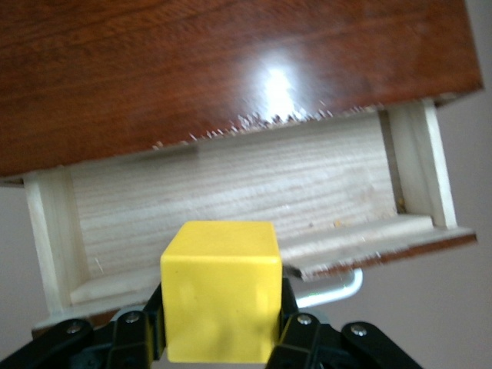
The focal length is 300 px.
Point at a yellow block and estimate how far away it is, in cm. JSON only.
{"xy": [221, 267], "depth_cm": 12.0}
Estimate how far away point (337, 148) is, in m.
0.28
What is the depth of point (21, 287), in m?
0.33
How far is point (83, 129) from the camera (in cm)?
18.1
